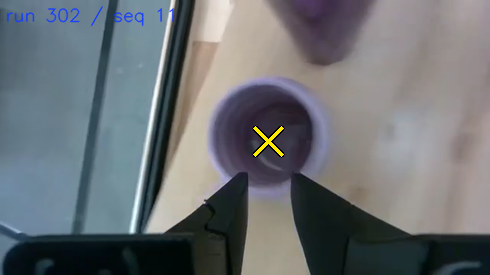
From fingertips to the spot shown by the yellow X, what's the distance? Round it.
16 cm.
